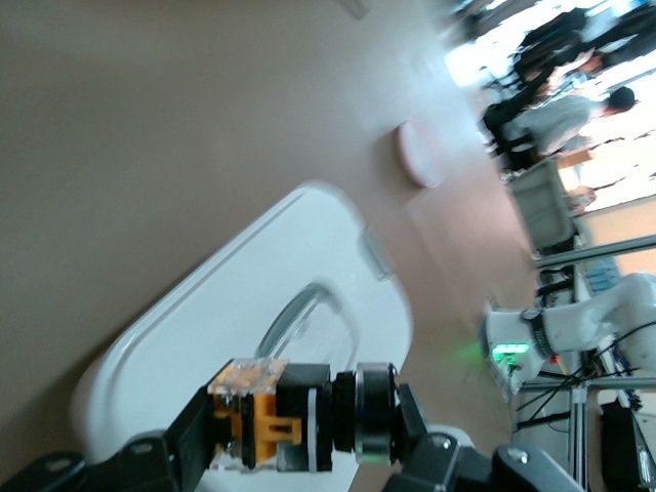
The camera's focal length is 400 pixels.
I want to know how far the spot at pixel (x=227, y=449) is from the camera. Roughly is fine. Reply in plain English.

Around 0.13 m.

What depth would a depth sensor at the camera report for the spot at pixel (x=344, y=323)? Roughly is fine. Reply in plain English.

Somewhere near 0.43 m.

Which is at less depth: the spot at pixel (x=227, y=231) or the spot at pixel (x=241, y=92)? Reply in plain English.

It's the spot at pixel (x=227, y=231).

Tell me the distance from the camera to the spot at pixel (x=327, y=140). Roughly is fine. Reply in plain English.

0.75 m from the camera.

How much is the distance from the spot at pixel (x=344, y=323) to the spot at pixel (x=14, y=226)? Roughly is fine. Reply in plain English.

I'd say 0.33 m.

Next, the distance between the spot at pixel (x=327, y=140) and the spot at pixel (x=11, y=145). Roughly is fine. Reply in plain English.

They're about 0.49 m apart.

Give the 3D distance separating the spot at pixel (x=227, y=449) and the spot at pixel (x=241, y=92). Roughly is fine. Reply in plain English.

Roughly 0.58 m in a straight line.

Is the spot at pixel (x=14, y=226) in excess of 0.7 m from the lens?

no

